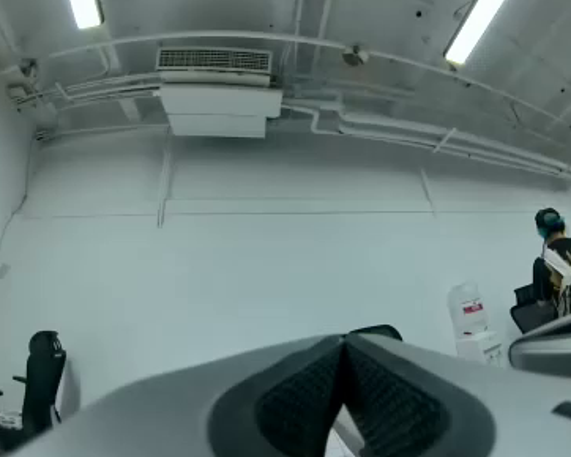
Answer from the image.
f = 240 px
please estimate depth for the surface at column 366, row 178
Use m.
2.10 meters
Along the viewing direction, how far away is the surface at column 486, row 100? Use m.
2.09 meters
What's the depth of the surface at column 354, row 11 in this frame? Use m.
1.41 meters
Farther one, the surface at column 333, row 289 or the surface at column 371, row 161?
the surface at column 371, row 161
